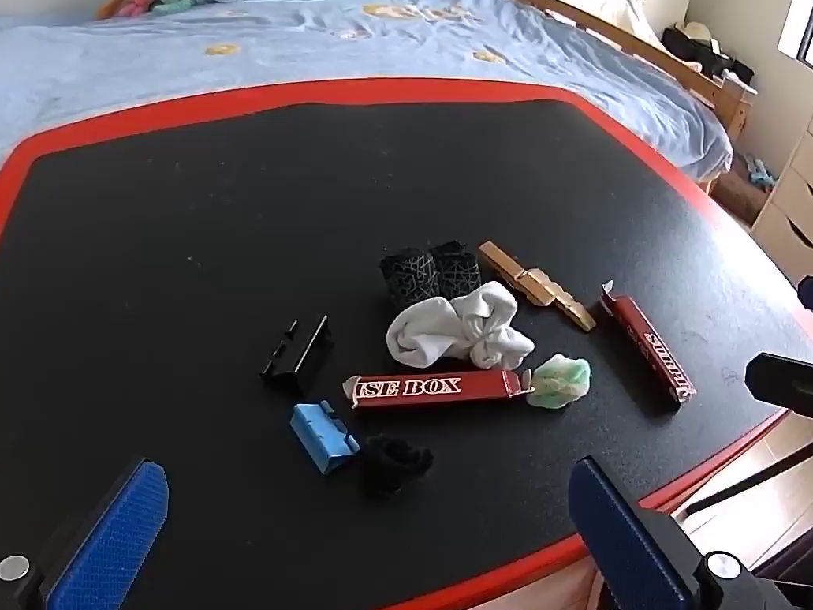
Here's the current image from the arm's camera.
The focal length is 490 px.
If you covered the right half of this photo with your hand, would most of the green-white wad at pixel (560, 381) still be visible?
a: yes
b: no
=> b
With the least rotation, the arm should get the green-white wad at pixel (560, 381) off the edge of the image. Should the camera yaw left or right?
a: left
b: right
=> a
